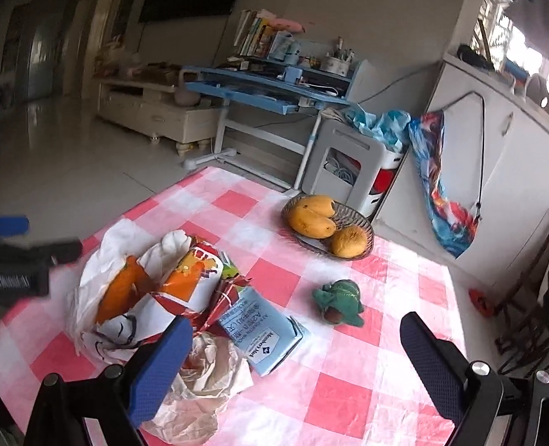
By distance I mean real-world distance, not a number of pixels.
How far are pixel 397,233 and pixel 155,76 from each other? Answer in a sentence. The 3D distance between pixel 397,233 and pixel 155,76 comes to 191.8 cm.
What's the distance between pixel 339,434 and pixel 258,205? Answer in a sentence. The distance of pixel 339,434 from pixel 258,205 is about 33.9 cm.
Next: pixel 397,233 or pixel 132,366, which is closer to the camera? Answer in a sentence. Measured from the camera, the closer of pixel 397,233 and pixel 132,366 is pixel 132,366.
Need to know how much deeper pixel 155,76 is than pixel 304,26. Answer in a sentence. From the viewpoint, pixel 155,76 is farther than pixel 304,26 by approximately 37.3 cm.
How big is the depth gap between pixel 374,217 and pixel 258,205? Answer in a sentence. Behind pixel 258,205, at a greater camera distance, sits pixel 374,217, by 78.7 cm.
